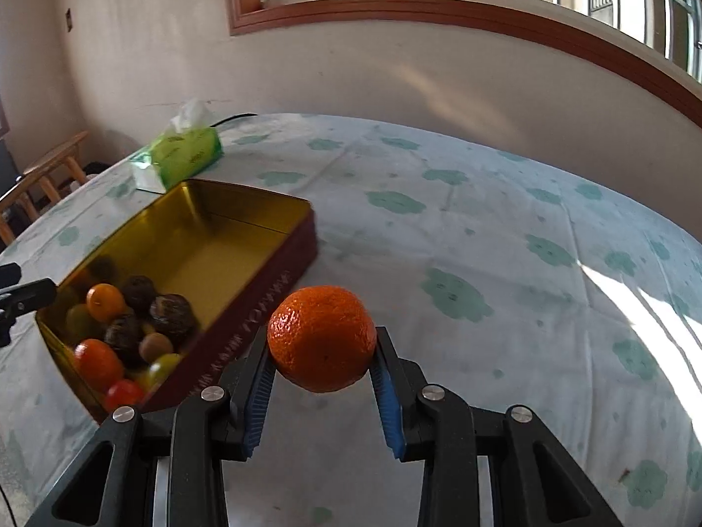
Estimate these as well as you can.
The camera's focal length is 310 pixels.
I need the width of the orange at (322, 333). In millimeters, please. 36 mm
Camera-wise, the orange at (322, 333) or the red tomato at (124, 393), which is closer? The orange
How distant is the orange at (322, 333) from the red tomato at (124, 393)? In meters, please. 0.159 m
